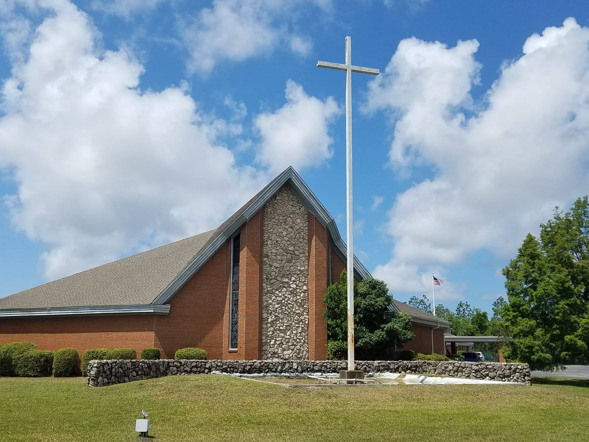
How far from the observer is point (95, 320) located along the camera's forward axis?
27453mm

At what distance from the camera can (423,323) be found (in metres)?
38.5

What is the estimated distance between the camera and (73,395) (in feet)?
57.4

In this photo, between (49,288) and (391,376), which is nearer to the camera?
(391,376)

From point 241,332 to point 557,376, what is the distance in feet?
83.5

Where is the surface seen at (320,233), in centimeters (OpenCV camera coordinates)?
(141, 67, 3064)

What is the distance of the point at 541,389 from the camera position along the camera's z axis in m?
21.0

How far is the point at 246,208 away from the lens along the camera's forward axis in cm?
2886

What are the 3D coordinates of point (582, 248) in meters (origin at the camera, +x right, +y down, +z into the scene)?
(17.45, 1.65, 34.69)

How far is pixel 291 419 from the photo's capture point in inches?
540

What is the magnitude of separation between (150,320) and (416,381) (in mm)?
12307

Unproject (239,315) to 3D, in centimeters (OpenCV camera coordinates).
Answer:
(-270, 465, 2823)

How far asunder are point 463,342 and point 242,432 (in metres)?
52.7

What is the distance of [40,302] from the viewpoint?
29703 millimetres

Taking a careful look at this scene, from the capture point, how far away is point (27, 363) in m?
25.6

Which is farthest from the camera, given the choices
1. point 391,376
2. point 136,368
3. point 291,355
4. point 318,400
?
point 291,355

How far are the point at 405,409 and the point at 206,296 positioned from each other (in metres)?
15.0

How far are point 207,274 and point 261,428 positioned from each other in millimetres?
16438

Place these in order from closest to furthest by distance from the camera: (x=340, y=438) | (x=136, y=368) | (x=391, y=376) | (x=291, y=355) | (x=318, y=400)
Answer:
(x=340, y=438), (x=318, y=400), (x=136, y=368), (x=391, y=376), (x=291, y=355)

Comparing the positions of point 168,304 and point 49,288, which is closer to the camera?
point 168,304

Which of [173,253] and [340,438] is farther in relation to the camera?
[173,253]

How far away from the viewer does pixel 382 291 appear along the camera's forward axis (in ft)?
100

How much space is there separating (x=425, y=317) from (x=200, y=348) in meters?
17.9
